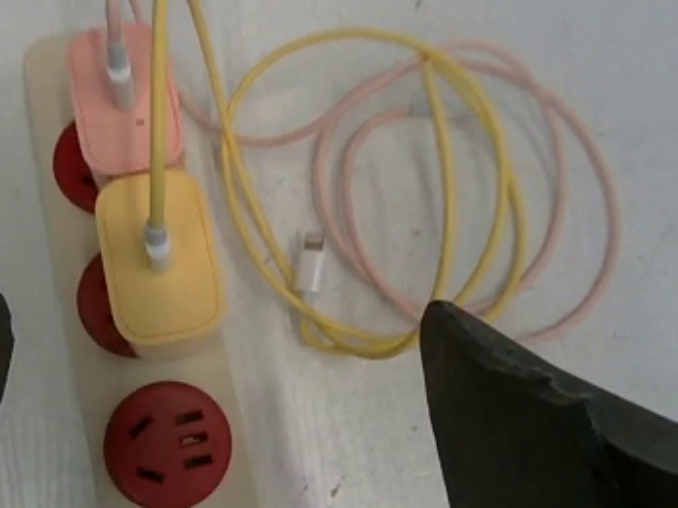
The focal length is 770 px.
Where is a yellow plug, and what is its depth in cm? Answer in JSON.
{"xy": [170, 308], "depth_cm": 18.6}
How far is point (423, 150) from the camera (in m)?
0.287
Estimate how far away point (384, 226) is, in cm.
27.8
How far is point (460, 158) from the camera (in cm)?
28.8
